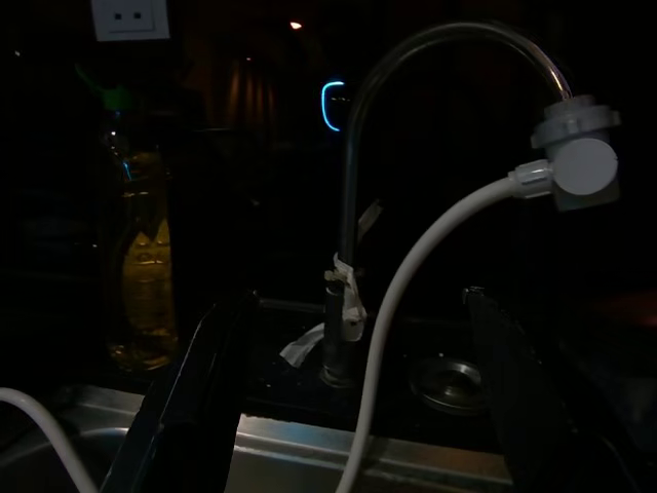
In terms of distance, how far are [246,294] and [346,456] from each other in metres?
0.296

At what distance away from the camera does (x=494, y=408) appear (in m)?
0.086

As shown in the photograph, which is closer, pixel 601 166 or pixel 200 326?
pixel 200 326

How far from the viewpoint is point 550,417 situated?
69 mm

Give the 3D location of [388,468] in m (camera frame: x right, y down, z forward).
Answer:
(0.048, 0.186, 0.331)

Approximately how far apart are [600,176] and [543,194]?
27mm

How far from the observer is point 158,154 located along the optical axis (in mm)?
373

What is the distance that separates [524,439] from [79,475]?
37.6 cm

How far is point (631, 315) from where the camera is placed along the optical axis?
31.1 cm

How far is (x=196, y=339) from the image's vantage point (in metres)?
0.079

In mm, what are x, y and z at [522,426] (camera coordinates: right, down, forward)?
(35, 35, 75)

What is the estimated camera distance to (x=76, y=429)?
360mm

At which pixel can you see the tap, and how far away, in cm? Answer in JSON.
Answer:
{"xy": [354, 186], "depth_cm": 32.6}

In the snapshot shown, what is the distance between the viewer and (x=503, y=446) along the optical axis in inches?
3.19

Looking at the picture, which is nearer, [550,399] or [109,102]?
[550,399]

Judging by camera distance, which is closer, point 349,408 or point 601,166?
point 601,166

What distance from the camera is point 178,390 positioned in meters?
0.068

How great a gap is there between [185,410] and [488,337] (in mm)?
64
